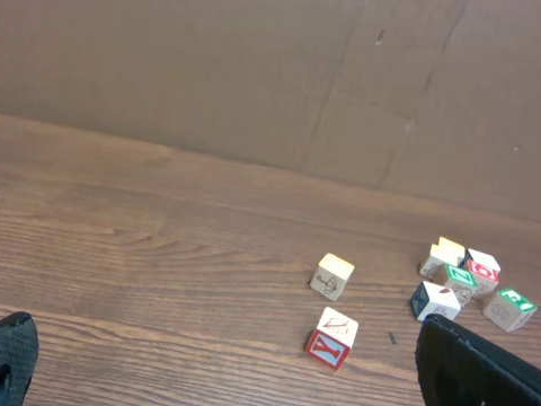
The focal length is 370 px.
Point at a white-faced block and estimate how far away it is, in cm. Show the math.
Location: (510, 309)
Edges: (497, 324), (521, 296)
Size in the image = √((521 − 497)² + (324 − 296)²) = 37 px
True size ≈ 3.9 cm
Depth = focal length × true size ÷ size in the image = 370 × 3.9 ÷ 37 = 39.0 cm
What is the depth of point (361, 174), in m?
0.626
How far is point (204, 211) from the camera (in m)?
0.452
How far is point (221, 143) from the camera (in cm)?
59.8
